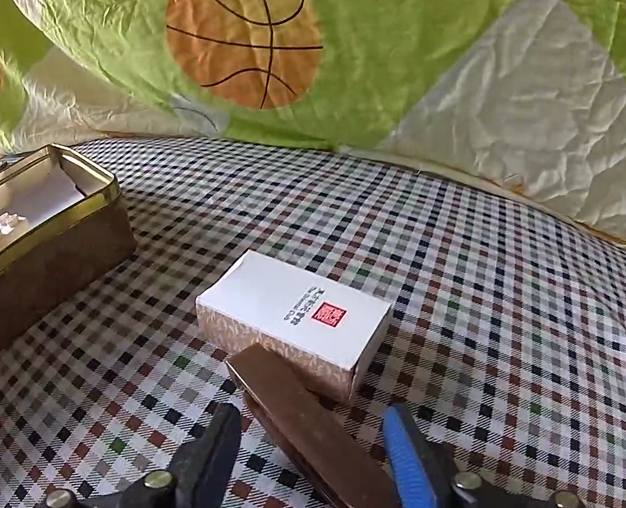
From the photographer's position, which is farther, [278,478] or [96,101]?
[96,101]

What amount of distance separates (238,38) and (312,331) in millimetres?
272

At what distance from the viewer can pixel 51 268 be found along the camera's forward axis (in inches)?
6.41

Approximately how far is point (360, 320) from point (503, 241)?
0.536 feet

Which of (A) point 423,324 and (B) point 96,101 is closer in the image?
(A) point 423,324

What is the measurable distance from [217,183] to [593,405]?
312 millimetres

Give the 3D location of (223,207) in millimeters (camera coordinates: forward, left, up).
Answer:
(258, 67, 37)

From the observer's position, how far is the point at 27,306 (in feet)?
0.51

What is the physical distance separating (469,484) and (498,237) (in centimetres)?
21.7

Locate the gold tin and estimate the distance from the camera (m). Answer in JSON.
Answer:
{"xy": [38, 265], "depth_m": 0.155}

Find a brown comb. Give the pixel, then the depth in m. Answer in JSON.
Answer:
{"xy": [324, 442], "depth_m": 0.099}

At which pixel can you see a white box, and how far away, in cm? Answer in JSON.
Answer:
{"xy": [295, 322], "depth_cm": 13.7}

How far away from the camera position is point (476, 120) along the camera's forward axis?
25.7 centimetres

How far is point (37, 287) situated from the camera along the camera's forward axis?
15.8 cm

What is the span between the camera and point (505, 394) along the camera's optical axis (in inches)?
5.46

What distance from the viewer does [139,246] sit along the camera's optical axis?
0.22 m

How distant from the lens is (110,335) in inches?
6.23

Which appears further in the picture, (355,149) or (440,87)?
(355,149)

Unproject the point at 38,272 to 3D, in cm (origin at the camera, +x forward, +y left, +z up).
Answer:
(15.6, 15.6, -0.2)

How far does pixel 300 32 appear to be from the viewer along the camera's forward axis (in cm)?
25.5
